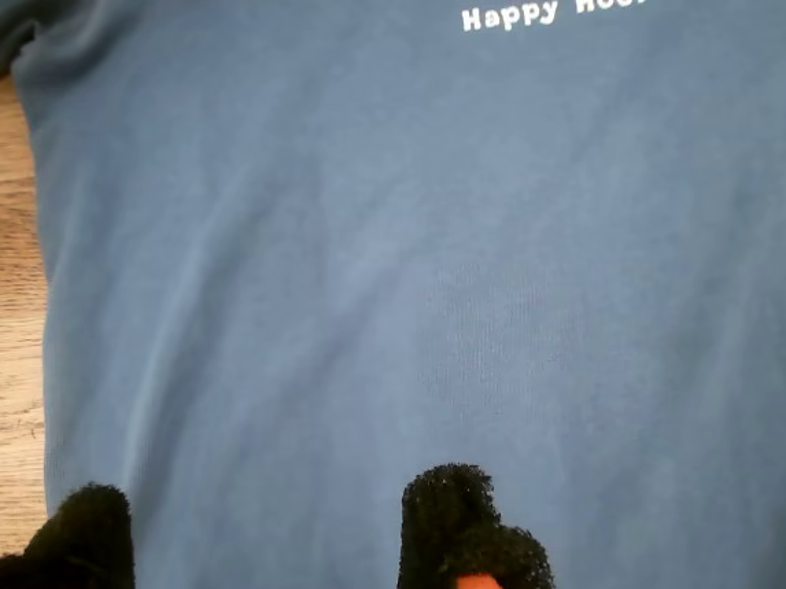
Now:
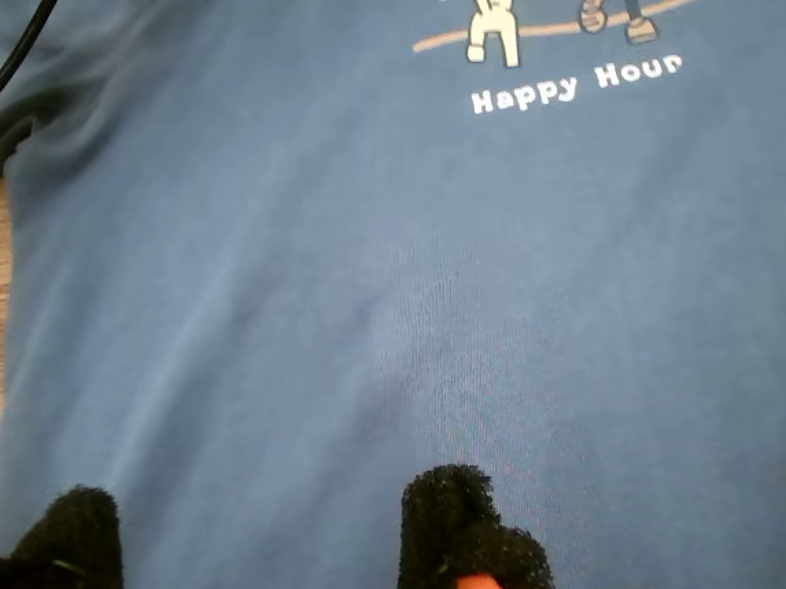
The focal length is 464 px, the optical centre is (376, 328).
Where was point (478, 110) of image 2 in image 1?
[467, 27]
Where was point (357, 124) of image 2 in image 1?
[357, 33]
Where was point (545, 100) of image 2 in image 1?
[527, 22]
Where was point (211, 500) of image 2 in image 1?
[236, 365]
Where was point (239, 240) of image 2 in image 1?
[248, 144]
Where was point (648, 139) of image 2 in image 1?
[618, 66]
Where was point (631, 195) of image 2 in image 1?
[597, 118]
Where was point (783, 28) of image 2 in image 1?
out of view
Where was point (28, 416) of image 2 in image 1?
[68, 297]
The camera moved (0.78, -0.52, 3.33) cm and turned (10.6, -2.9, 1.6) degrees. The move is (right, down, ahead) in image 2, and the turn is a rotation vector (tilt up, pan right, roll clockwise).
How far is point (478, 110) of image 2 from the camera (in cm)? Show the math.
Same point in image 1: (467, 27)
Lens distortion: small
Corrected for the turn = (467, 27) rotated by (-10.6, 2.9, -1.6) degrees = (475, 132)
Shift in y = 132 − 110 = 22 px
Pixels from centre = 132 − 328 = -196 px
Depth = (focal length × move down − pixels from centre × move ahead) / shift = (464 × (-0.52) − (-196) × 3.33) / 22 = (-241.28 − (-652.68)) / 22 = 411.4 / 22 = 18.7 cm
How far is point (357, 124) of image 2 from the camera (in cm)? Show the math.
Same point in image 1: (357, 33)
Lens distortion: small
Corrected for the turn = (357, 33) rotated by (-10.6, 2.9, -1.6) degrees = (375, 142)
Shift in x = 375 − 357 = 18 px
Pixels from centre = 375 − 376 = -1 px
Depth = (focal length × move right − pixels from centre × move ahead) / shift = (464 × 0.78 − (-1) × 3.33) / 18 = (361.92 − (-3.33)) / 18 = 365.25 / 18 = 20.3 cm
